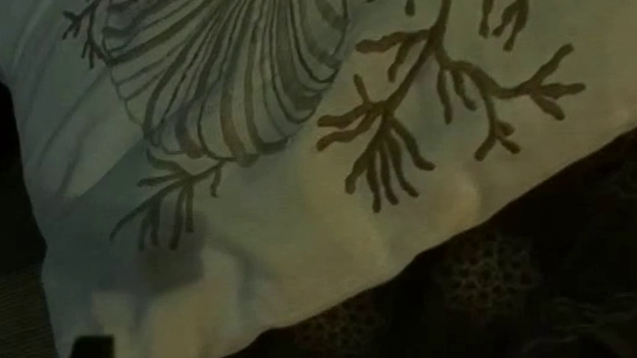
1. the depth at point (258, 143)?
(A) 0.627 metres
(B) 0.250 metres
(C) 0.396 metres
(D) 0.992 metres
C
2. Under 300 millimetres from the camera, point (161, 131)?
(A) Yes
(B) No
B
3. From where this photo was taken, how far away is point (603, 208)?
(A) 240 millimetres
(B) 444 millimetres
B
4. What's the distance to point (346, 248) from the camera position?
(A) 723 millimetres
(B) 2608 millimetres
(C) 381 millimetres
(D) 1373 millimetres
C
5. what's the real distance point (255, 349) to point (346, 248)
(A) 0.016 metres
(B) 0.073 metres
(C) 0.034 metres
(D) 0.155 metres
D
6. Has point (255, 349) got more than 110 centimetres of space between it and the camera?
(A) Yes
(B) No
B
